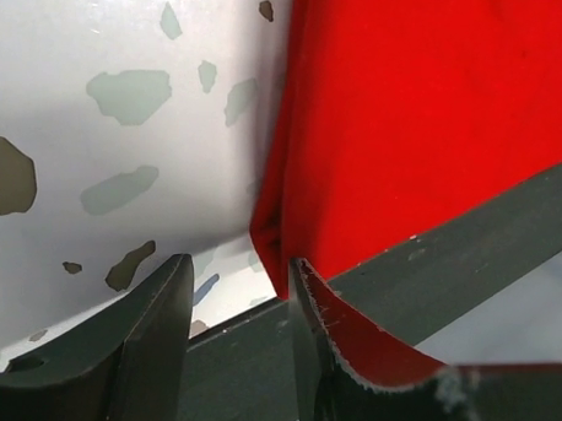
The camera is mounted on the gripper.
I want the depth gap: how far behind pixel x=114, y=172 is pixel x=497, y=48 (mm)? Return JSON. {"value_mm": 39}
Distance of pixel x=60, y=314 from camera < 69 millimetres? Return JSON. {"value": false}
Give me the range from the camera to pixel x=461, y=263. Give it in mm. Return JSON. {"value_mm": 283}
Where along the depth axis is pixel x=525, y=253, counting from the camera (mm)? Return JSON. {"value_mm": 342}
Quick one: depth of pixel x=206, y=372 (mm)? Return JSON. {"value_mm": 193}
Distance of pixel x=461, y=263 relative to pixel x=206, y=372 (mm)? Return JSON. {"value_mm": 166}
